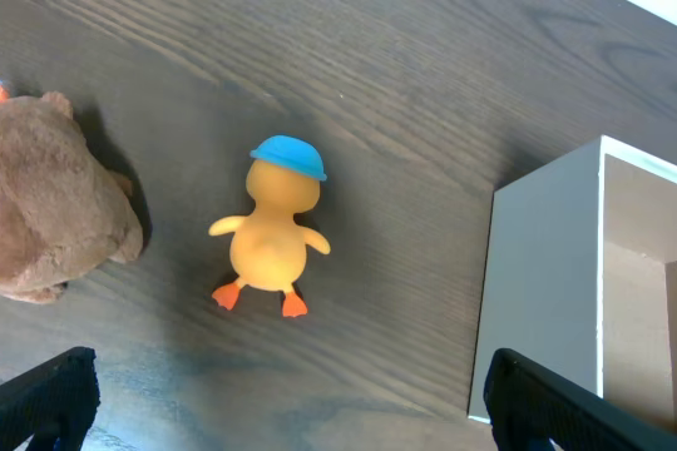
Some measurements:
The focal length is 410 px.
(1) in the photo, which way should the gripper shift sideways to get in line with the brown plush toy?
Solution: Left
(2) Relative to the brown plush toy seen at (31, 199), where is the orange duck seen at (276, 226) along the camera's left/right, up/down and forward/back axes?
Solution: Right 114 mm, down 12 mm and forward 66 mm
